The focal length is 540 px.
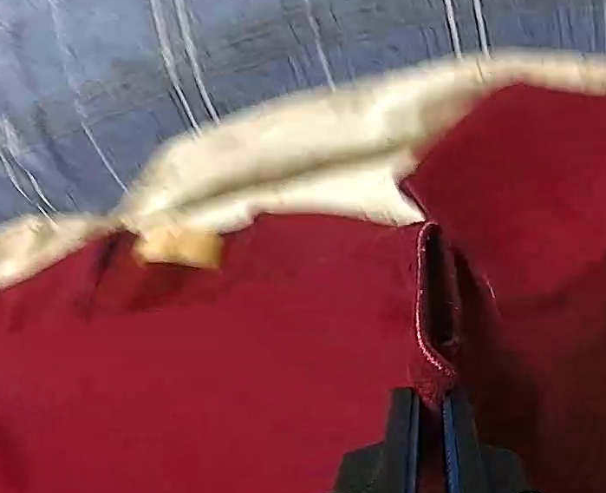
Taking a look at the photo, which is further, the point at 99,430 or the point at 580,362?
the point at 99,430

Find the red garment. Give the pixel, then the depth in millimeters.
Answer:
(136, 417), 189 millimeters

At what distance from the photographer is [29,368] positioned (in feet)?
0.792

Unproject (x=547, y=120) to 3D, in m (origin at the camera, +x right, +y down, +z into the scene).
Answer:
(0.100, -0.054, 0.199)

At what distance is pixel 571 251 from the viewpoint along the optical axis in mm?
172

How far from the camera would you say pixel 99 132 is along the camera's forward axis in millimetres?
327

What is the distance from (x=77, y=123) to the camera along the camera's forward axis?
32.5 centimetres

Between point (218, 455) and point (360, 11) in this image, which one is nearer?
point (218, 455)

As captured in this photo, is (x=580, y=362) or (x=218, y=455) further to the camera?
(x=218, y=455)

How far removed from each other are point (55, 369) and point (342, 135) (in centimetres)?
19.3

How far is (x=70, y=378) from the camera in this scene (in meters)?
0.222

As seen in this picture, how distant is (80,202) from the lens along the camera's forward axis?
1.188 ft

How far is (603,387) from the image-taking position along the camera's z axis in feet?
0.438

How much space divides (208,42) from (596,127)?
0.212 metres

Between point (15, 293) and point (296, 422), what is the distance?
22.6cm

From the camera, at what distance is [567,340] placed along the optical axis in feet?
0.494

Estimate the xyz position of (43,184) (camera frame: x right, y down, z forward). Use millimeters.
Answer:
(-191, -44, 352)

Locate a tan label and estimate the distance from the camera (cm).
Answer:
(173, 244), 27.5 cm

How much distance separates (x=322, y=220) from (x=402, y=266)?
0.062 meters
